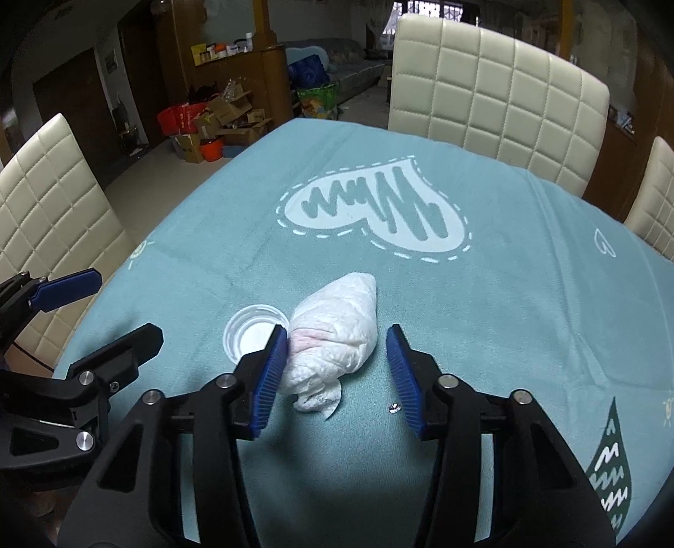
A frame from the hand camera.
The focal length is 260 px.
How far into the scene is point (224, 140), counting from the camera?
1.832 metres
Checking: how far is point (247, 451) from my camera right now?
0.106 metres
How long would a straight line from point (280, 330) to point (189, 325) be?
0.085 metres
